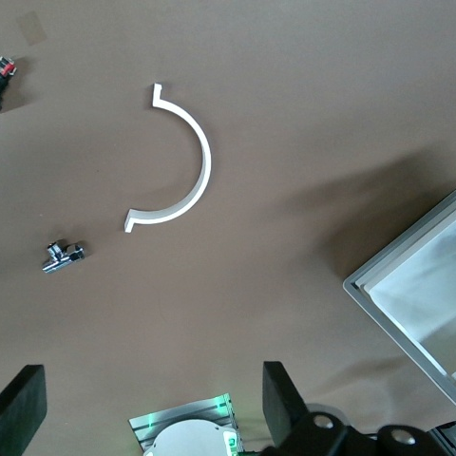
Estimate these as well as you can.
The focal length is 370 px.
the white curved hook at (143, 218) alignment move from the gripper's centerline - 4 centimeters left / 5 centimeters up.
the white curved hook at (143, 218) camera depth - 50 centimeters.
